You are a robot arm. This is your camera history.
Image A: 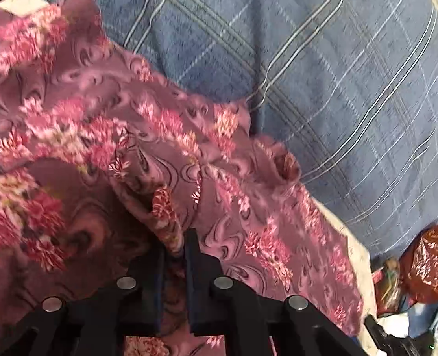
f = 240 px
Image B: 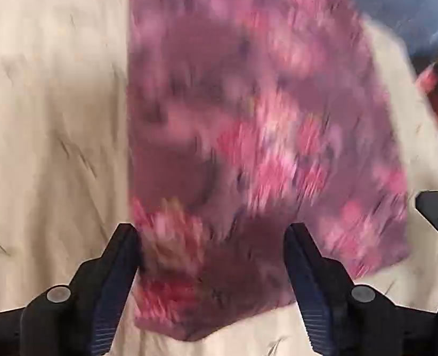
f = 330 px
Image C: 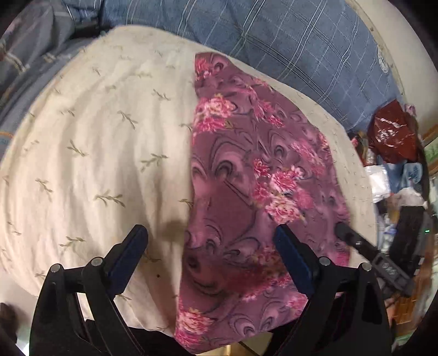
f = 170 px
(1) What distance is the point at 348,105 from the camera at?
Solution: 40.7 centimeters
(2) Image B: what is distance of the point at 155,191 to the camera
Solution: 11.6 centimeters
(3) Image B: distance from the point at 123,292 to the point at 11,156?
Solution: 7.0 centimeters
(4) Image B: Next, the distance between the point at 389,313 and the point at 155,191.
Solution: 8.5 centimeters
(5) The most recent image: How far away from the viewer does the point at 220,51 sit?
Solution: 30.7 centimeters
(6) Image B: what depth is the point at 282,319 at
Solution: 18.1 centimeters
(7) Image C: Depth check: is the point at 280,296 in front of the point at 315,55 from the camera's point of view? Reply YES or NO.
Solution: YES
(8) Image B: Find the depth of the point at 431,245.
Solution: 30.8 centimeters
